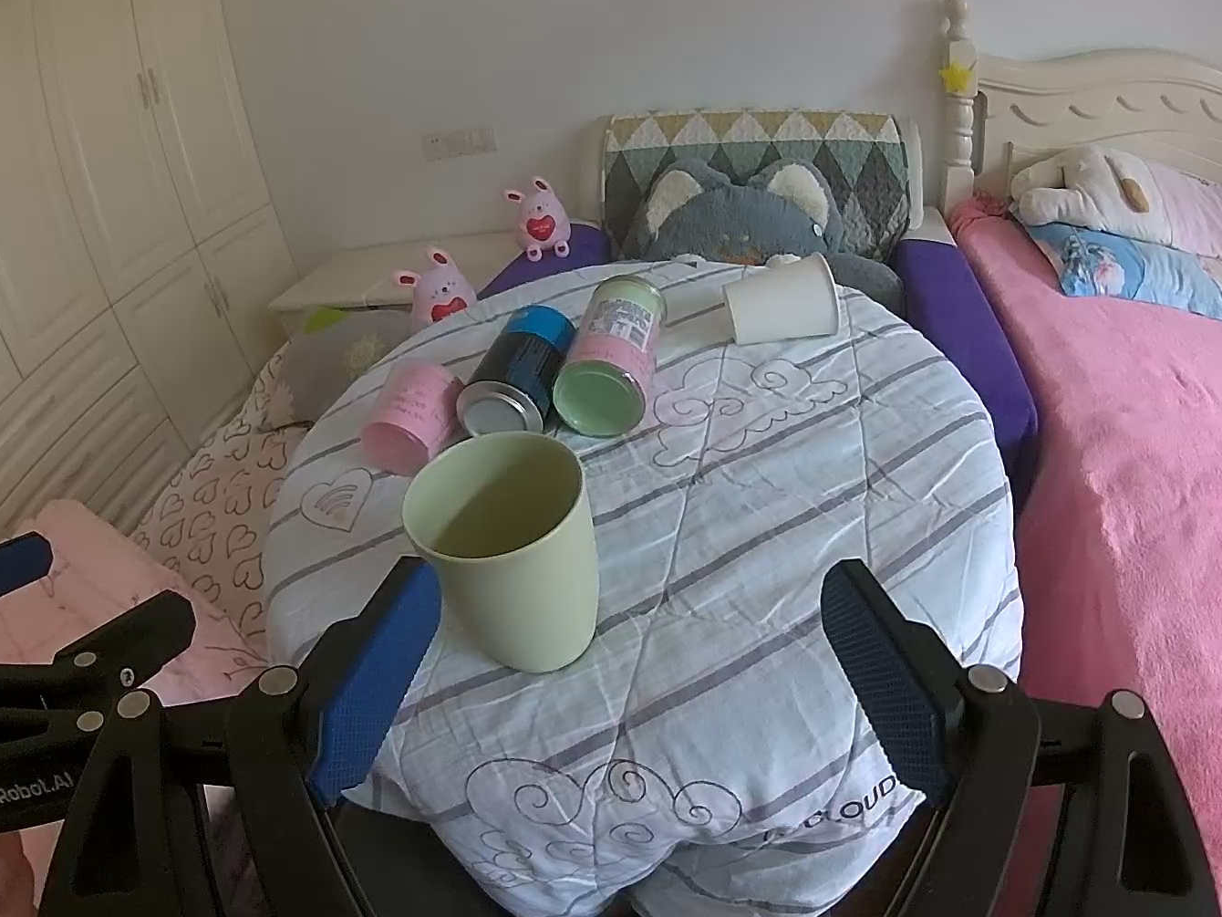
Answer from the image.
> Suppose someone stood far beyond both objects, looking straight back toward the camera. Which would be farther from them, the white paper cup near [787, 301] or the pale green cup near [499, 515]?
the pale green cup
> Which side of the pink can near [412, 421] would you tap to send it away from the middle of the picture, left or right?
right
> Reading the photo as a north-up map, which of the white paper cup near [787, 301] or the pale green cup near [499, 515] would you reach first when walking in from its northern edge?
the white paper cup
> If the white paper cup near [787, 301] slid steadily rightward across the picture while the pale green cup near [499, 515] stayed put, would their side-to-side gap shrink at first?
no
